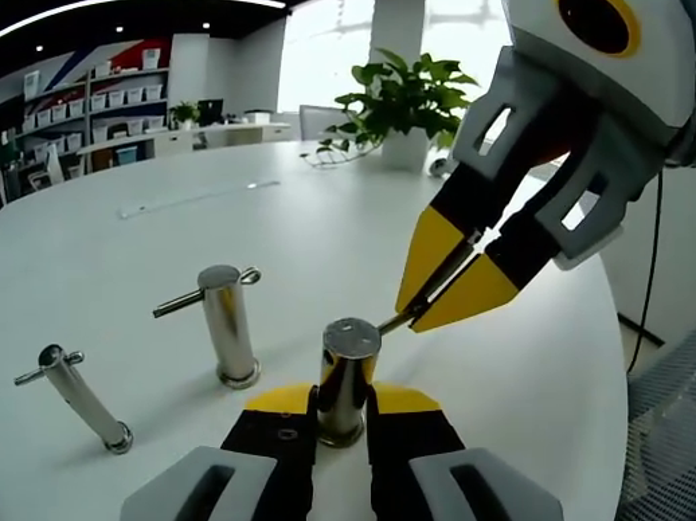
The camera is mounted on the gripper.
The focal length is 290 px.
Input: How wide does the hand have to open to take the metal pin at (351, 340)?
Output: 1.8 centimetres
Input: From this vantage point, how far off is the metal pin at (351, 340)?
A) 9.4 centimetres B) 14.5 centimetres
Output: A
